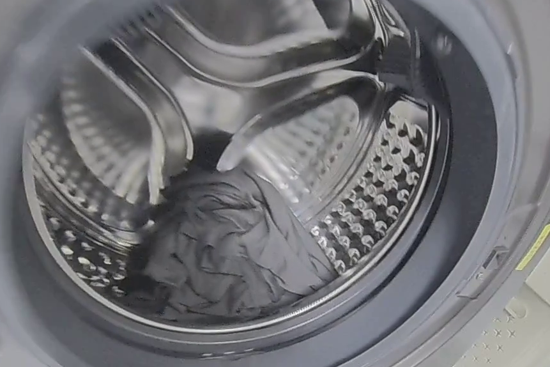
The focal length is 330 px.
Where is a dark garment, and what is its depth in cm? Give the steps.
Pixel: (232, 254)
Endpoints: (148, 243), (319, 246)
Size in pixels = sqrt((319 - 148)^2 + (246 - 243)^2) = 171 px
Real size: about 19.1 cm
Depth = focal length * real size / size in pixels = 330 * 19.1 / 171 = 36.9 cm
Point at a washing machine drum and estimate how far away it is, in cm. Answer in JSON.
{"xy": [202, 70], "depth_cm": 35.1}
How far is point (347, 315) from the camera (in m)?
0.315
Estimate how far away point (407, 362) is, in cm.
31.6
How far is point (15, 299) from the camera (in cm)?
13.4
